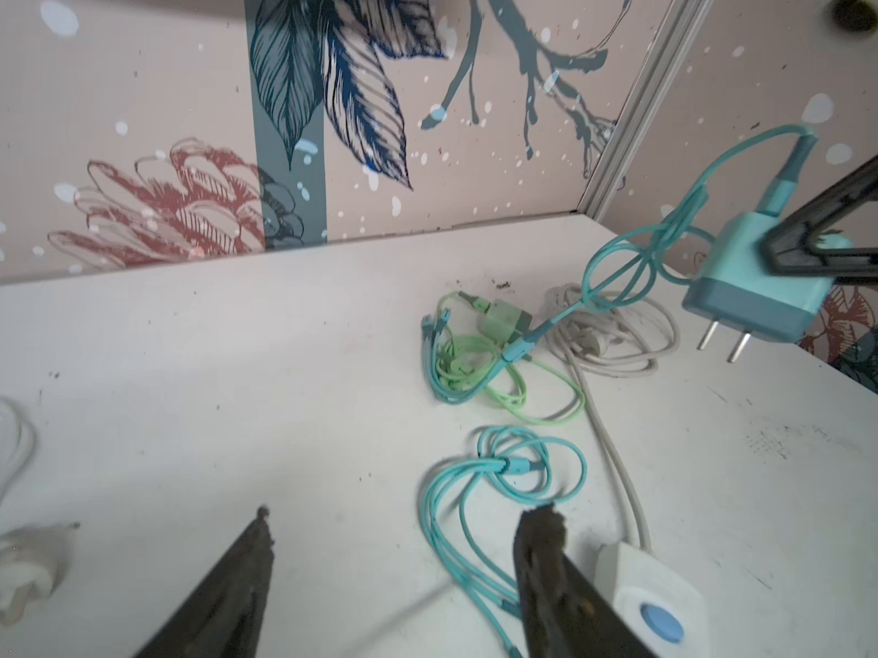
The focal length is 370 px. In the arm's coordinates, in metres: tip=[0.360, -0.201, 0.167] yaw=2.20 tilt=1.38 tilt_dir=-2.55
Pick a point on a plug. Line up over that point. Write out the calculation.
Plug: pixel (744, 291)
Spot straight below the gripper: below the image
Gap right in the image ≈ 0.159 m
Gap up in the image ≈ 0.092 m
Image right, in the arm's axes = (cos(yaw), sin(yaw)) = (cos(2.20), sin(2.20)) = (-0.589, 0.808)
Image up, in the arm's axes = (-sin(yaw), cos(yaw)) = (-0.808, -0.589)
Move = gap right × image right + gap up × image up = 0.159 × (-0.589, 0.808) + 0.092 × (-0.808, -0.589) = (-0.168, 0.074) m
Target = tip + move = (0.360, -0.201) + (-0.168, 0.074) = (0.192, -0.127) m
Length of the move = √((-0.168)² + 0.074²) = 0.184 m
Lined up to begin with (within 0.02 m)? 0.184 ≥ 0.02, so no
